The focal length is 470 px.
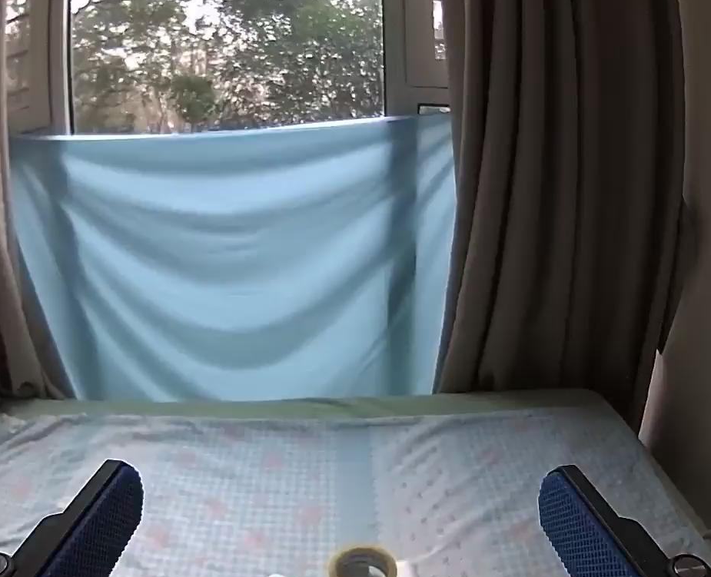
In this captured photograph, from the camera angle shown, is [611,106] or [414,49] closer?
[611,106]

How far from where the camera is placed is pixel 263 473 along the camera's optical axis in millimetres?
832

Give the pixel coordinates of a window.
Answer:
(228, 1)

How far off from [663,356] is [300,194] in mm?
1005

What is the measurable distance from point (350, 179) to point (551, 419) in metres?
0.731

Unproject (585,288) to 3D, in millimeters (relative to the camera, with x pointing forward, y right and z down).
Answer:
(1049, 552, -10)

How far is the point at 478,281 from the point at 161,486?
782 millimetres

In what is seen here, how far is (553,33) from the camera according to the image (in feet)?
2.744

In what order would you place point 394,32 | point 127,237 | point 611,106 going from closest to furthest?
point 611,106 < point 394,32 < point 127,237

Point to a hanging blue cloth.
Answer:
[228,262]

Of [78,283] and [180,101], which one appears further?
[78,283]

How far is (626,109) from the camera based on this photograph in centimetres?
89.3

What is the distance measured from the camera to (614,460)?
2.652 feet

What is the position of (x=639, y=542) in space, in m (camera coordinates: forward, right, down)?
(0.075, 0.059, 0.050)

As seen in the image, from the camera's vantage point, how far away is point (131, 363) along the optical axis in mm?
1264

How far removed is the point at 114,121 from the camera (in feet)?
3.589

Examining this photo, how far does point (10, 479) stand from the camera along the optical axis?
749mm

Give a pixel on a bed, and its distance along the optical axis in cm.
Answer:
(267,477), 82.3 cm

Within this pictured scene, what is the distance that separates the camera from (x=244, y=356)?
4.165 feet

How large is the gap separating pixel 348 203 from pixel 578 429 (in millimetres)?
752
